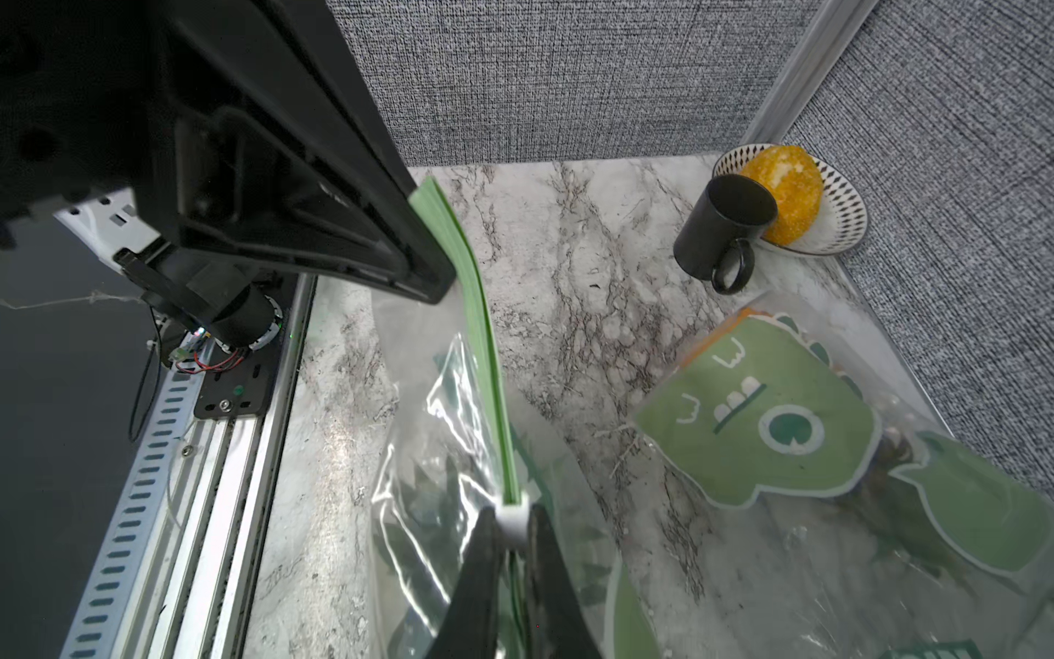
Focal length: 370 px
If the green zip strip tows the black mug behind it, which way is the pair heading in the image, right or left?
Left.
Which half, bottom or top, does the black mug occupy after the frame is given a three-quarter turn clockwise?
Top.
A robot must accept the correct claim about distance to the camera. Which does it accept: the black mug is nearer or the green zip strip is nearer?
The green zip strip is nearer.
